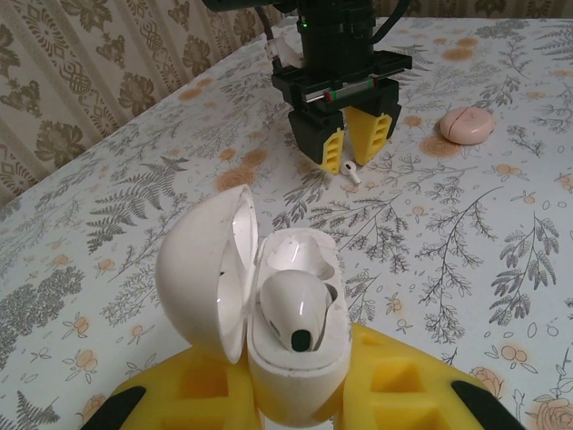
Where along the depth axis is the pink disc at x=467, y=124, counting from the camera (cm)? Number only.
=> 34.7
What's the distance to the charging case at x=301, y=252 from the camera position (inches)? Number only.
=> 3.6
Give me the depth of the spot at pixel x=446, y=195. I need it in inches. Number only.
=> 12.3
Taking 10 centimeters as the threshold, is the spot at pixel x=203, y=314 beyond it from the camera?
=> no
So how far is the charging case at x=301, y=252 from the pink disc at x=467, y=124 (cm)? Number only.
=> 32.5
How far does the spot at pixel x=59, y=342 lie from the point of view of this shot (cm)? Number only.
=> 28.9
